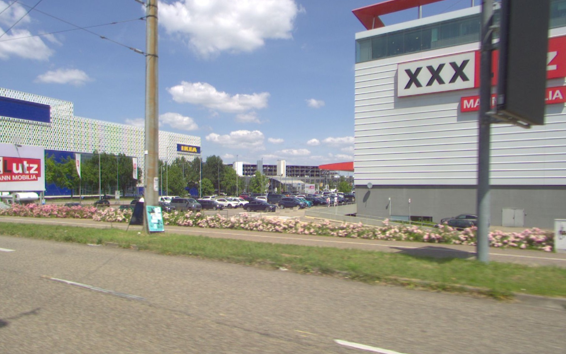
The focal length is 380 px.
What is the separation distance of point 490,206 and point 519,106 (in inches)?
76.2

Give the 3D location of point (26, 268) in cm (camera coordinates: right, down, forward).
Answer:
(-535, 183, 742)

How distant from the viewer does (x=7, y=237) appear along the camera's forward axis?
1268 centimetres

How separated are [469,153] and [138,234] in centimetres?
4765

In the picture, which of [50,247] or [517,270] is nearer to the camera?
[517,270]

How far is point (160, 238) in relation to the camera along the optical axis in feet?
37.0

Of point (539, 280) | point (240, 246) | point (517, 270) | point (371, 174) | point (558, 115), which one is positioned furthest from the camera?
point (371, 174)

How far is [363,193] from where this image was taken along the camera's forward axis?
56.6m

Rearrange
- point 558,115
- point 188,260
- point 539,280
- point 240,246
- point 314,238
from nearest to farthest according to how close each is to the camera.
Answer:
1. point 539,280
2. point 188,260
3. point 240,246
4. point 314,238
5. point 558,115

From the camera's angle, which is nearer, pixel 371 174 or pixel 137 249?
pixel 137 249

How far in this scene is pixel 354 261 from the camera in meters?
8.33

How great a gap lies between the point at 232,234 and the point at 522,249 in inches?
340

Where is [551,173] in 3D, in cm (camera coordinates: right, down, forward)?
(3042, -33, 4624)

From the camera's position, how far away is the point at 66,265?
7.88 meters

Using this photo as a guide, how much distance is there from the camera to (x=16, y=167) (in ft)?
111

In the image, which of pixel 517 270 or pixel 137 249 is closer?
pixel 517 270

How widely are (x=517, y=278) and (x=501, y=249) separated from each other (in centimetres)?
447

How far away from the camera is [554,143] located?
46.2 meters

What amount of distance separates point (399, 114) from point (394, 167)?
278 inches

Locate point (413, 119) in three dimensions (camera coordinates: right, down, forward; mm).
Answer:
(17480, -7330, 53414)

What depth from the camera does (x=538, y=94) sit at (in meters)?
7.64

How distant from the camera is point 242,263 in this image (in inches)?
334

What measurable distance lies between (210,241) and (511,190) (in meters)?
47.5
